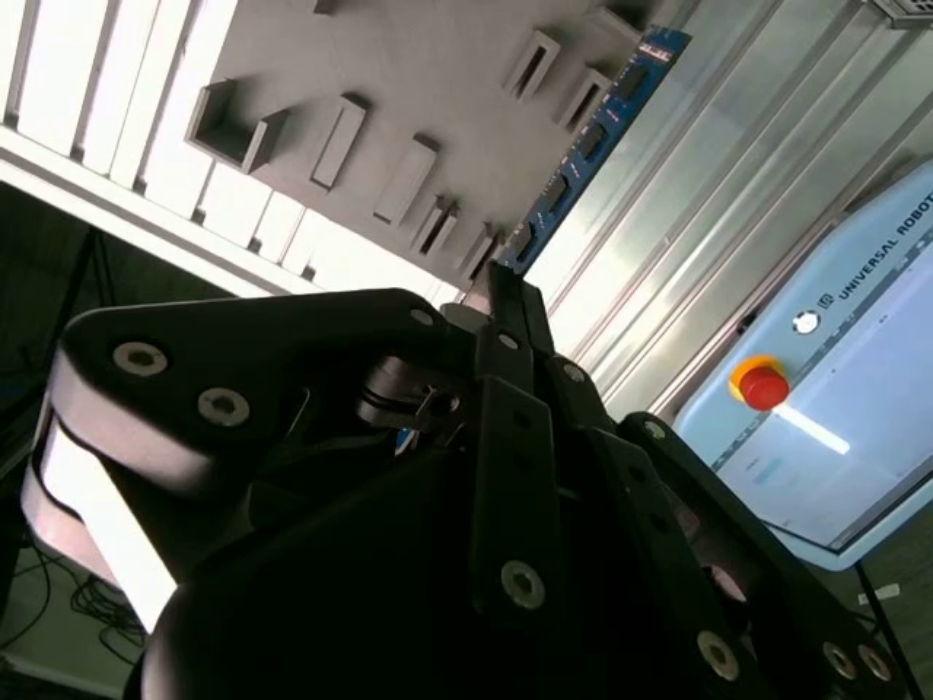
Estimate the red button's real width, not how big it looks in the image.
29 millimetres
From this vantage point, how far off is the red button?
379 millimetres
